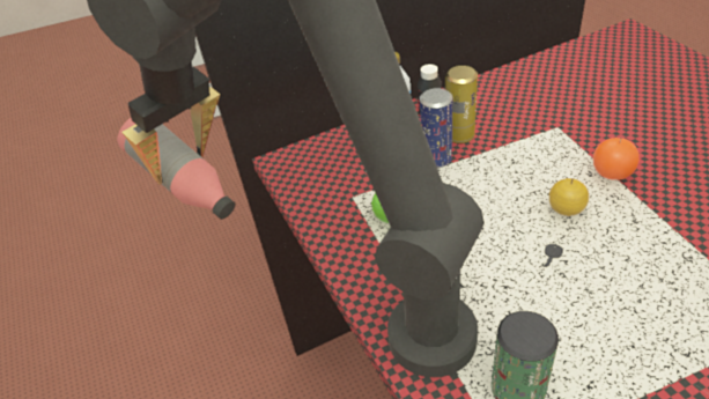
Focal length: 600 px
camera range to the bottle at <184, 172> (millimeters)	794
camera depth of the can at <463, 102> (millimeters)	1031
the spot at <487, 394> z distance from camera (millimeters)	727
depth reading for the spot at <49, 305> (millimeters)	2087
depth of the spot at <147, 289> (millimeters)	2094
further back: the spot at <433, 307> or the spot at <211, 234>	spot at <211, 234>
